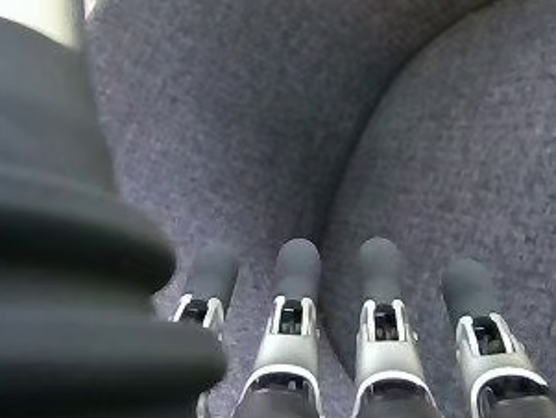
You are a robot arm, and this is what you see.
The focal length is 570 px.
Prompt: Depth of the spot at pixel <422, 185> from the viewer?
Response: approx. 603 millimetres

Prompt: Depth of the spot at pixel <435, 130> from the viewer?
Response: approx. 621 millimetres

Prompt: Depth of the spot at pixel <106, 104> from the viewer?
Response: approx. 751 millimetres

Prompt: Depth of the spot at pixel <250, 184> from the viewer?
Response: approx. 763 millimetres

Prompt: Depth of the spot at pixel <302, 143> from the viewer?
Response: approx. 787 millimetres

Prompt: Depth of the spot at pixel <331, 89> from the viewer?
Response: approx. 773 millimetres

